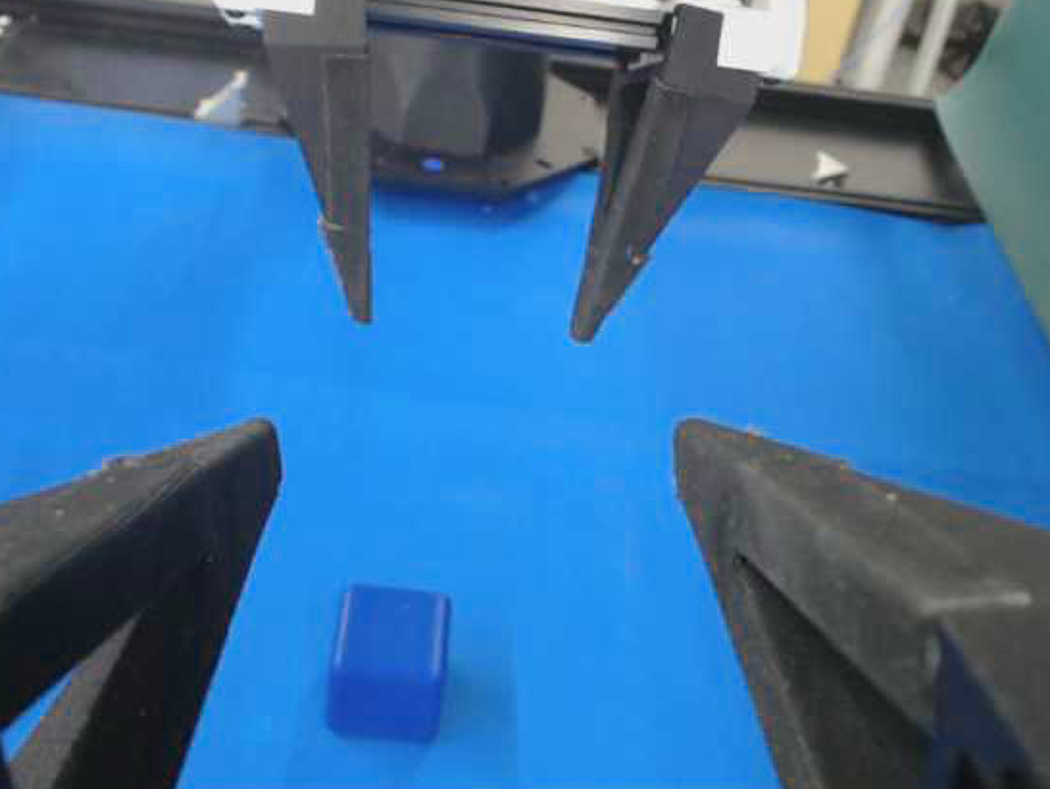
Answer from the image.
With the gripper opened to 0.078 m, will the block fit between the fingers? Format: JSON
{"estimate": true}
